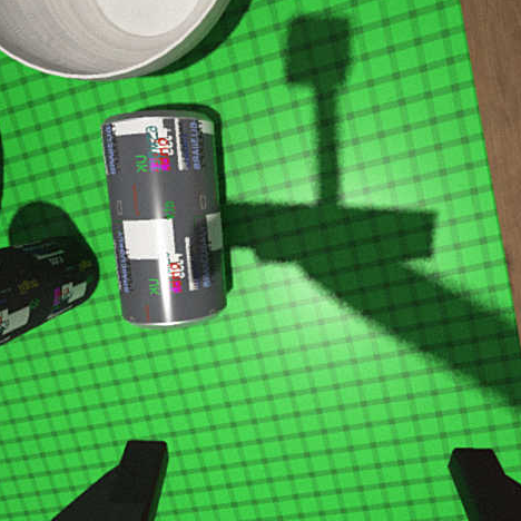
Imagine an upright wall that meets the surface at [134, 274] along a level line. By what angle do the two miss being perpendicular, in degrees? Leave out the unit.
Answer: 20
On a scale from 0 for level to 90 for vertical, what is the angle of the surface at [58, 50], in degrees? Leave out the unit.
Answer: 63
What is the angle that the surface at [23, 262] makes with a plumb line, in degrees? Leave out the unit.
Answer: 0
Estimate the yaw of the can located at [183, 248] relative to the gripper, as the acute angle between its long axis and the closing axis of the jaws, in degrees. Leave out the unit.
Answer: 86
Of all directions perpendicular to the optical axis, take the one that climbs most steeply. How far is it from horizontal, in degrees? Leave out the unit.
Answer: 14
